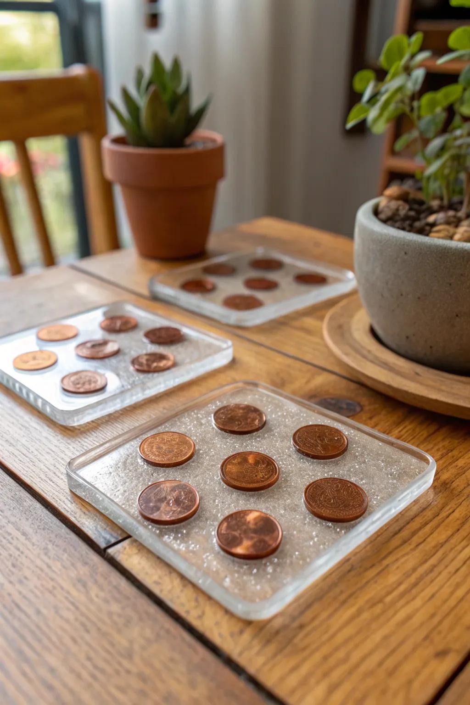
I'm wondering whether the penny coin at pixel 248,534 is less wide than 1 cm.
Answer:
No.
